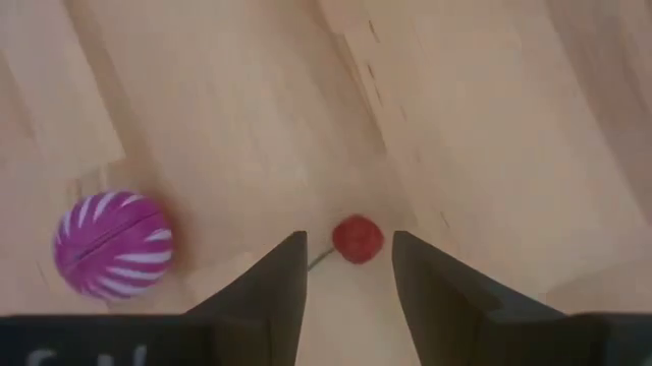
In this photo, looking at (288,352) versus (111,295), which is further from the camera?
(111,295)

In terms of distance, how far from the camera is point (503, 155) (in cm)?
17.8

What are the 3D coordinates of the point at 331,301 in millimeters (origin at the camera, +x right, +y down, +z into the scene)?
(5, 64, 183)

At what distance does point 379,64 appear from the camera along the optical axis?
0.597 ft

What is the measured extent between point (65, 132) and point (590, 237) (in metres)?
0.302

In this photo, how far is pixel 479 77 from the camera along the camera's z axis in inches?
7.04

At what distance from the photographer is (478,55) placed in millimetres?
179

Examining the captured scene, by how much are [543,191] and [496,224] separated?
31 mm

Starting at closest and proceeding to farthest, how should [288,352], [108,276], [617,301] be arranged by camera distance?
[288,352] → [108,276] → [617,301]

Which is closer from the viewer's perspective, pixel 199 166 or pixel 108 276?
pixel 108 276

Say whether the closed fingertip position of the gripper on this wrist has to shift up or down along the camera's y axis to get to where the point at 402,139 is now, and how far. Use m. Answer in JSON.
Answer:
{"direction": "up", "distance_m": 0.044}

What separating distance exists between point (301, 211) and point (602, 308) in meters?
0.170

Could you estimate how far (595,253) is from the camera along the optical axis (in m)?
0.175

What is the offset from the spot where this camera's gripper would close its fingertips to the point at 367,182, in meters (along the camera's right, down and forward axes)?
(0.014, -0.020, 0.073)

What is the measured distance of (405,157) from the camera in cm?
18.1

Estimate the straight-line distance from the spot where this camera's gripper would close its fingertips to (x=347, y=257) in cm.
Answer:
6.7

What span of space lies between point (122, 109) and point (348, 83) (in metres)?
0.132

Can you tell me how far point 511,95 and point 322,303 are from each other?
0.506ft

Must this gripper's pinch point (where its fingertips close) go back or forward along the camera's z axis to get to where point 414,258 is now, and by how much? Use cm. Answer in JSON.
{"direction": "back", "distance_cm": 2.2}

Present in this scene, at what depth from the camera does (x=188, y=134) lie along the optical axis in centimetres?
18.8

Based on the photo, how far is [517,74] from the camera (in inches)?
7.00

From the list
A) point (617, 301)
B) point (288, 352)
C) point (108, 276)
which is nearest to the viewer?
point (288, 352)

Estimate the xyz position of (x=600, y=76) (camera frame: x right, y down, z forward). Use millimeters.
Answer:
(149, -59, 175)

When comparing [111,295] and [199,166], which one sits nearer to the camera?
[111,295]

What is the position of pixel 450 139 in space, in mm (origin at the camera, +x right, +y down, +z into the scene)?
(70, -25, 180)

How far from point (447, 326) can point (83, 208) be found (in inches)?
6.48

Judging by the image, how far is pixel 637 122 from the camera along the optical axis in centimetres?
17.4
